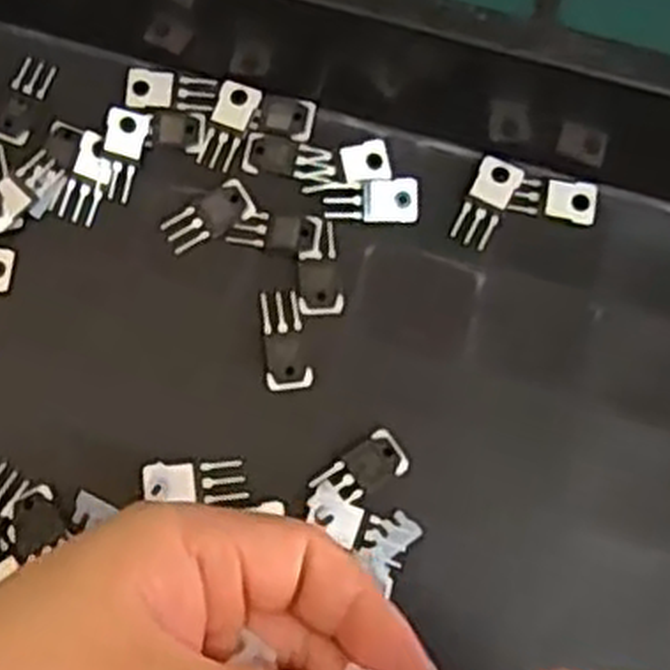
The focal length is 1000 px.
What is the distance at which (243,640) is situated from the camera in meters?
0.265

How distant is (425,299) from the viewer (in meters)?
0.373

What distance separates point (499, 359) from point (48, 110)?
191mm

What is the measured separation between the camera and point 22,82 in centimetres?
36.8

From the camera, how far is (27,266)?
1.166ft

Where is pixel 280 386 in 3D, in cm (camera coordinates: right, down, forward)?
(-2.0, 1.8, 35.9)

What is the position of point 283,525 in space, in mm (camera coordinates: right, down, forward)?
(-14, 49, 265)

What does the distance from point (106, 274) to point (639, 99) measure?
0.207 meters

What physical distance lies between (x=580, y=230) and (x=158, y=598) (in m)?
0.215

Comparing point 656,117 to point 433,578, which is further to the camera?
point 656,117

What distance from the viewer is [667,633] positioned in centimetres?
35.5

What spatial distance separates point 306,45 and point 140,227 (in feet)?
0.315

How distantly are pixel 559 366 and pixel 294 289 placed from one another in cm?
9.6

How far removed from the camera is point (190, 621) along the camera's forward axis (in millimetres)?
250

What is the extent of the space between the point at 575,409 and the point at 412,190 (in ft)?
0.312

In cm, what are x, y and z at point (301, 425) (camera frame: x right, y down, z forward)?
(-1.2, 3.1, 35.7)

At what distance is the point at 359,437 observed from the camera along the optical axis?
1.172 feet

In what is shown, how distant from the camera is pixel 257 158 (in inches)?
14.69

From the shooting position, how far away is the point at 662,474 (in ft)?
1.198
